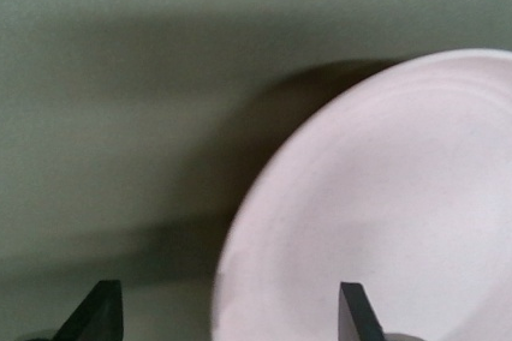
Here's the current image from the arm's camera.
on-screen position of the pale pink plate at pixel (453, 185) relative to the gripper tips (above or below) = above
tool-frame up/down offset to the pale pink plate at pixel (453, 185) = up by 3.7 cm
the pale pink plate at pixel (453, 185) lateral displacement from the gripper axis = right by 10.2 cm
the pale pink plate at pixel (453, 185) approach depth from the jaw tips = 5.7 cm
